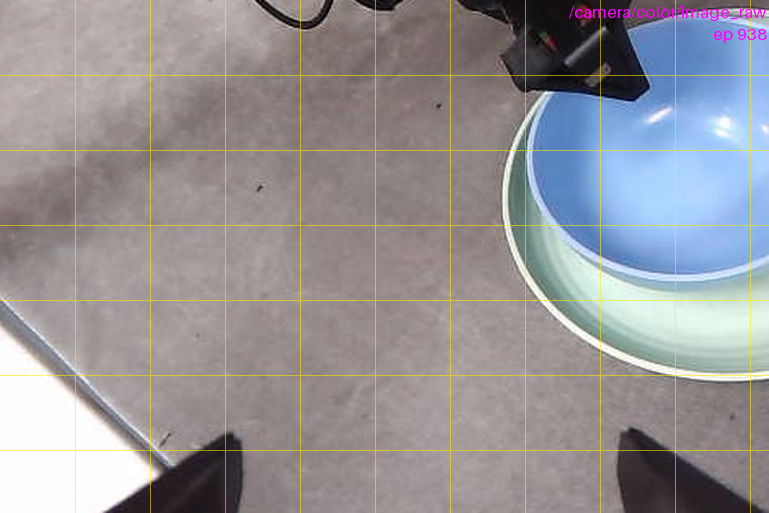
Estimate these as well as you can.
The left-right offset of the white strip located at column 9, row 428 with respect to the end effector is 9.6 inches left.
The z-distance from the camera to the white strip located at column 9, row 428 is 16.9 inches.
